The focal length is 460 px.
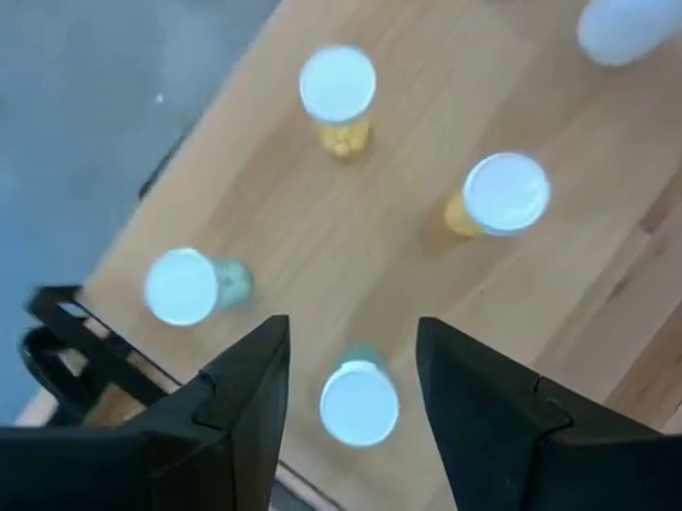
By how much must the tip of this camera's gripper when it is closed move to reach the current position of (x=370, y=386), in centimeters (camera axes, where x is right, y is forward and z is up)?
(0.5, 4.4, -2.4)

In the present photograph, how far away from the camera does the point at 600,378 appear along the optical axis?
355 mm

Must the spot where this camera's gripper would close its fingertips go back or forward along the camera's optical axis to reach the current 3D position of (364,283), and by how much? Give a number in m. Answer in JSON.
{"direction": "forward", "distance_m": 0.108}

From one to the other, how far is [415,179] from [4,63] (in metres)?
1.530

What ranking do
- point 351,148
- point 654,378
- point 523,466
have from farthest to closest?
point 654,378 → point 351,148 → point 523,466

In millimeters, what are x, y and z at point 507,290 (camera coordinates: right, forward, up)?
(76, 215, -16)

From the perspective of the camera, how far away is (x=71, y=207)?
124.0cm

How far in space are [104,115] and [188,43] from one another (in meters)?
0.306

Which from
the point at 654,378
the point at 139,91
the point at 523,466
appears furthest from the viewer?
the point at 139,91

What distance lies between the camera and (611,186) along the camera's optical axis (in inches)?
8.39

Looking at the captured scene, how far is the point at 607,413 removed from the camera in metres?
0.064

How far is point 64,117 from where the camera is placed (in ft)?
4.087

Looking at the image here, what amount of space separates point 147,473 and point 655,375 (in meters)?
0.411

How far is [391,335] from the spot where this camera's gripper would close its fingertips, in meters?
0.110

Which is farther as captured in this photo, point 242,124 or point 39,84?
point 39,84

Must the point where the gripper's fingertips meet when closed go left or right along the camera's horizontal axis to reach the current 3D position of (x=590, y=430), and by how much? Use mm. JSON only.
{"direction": "right", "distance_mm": 27}

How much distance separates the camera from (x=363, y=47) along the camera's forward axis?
221 millimetres

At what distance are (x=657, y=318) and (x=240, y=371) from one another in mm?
377

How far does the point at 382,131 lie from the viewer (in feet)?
0.718

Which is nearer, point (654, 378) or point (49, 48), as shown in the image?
point (654, 378)

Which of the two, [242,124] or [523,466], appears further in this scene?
[242,124]

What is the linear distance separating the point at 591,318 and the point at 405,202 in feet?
0.734

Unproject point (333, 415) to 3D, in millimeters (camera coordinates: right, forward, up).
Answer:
(-3, 154, -54)

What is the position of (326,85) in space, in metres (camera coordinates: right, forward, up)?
(-0.005, 0.159, 0.059)

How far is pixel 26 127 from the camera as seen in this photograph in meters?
1.252

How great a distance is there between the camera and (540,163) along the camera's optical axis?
215mm

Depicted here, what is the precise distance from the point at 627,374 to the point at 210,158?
1.107 ft
